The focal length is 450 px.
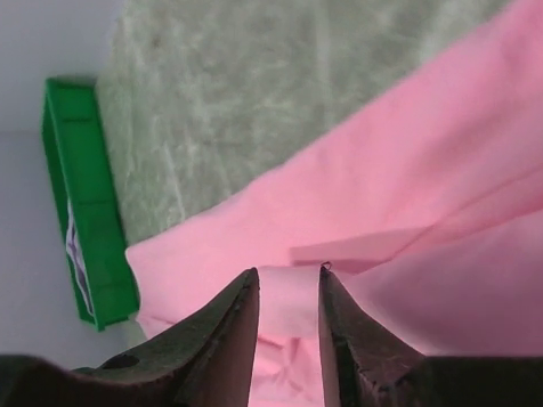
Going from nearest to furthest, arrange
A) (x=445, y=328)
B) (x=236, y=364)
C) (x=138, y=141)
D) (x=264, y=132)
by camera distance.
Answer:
(x=236, y=364), (x=445, y=328), (x=264, y=132), (x=138, y=141)

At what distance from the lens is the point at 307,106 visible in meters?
0.234

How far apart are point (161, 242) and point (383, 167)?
13.40 inches

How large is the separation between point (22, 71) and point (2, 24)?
0.123m

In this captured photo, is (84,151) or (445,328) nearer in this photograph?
(445,328)

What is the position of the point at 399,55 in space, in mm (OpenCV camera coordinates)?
(50, -58, 175)

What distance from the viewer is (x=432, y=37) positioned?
160mm

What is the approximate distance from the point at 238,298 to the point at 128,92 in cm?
47.1

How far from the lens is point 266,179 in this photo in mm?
261

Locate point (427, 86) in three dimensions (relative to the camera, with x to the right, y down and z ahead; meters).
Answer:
(0.055, -0.042, 0.157)

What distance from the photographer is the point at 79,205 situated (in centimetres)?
65.4

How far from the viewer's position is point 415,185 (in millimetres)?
169

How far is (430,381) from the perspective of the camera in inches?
1.24

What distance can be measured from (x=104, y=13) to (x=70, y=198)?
0.262 metres

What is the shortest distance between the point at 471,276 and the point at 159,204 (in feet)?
1.298

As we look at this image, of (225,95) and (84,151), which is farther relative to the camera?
(84,151)

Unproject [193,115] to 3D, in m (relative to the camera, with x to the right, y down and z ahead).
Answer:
(-0.062, -0.070, 0.370)

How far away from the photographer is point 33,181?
2.827 ft

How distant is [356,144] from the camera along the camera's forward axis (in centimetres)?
19.4

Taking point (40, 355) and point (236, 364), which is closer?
point (236, 364)

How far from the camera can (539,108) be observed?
4.78 inches

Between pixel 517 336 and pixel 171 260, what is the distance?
1.233ft

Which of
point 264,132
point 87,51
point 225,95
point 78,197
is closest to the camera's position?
point 264,132
